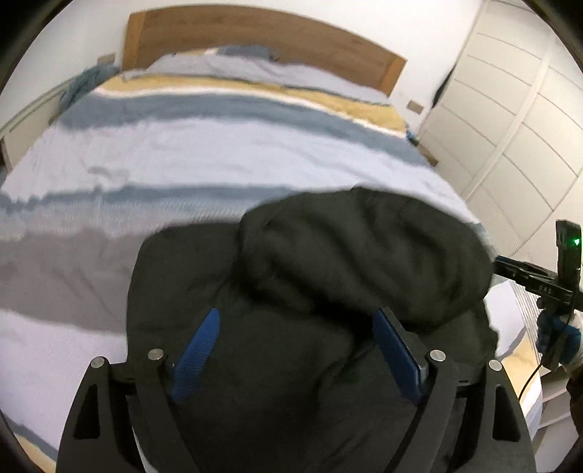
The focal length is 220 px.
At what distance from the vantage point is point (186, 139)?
1.513ft

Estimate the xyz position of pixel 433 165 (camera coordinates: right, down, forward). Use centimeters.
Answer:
(112.0, -64.1, 145.9)

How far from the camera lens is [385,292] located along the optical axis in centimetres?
19.3

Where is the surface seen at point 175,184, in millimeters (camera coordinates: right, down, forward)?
(-220, -112, 360)

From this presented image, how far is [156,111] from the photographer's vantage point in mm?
531

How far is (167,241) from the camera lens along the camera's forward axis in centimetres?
22.1

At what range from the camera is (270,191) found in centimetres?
41.6

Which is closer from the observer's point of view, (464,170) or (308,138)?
(308,138)

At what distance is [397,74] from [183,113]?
1499 millimetres

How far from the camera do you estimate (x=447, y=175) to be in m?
1.400

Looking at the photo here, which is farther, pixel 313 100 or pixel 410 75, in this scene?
pixel 410 75

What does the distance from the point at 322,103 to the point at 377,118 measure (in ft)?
1.119

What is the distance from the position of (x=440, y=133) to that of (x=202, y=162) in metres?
1.881

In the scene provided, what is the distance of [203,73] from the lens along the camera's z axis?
817 millimetres

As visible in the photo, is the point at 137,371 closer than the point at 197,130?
Yes

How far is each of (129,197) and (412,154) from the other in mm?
1119

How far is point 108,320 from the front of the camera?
0.190m
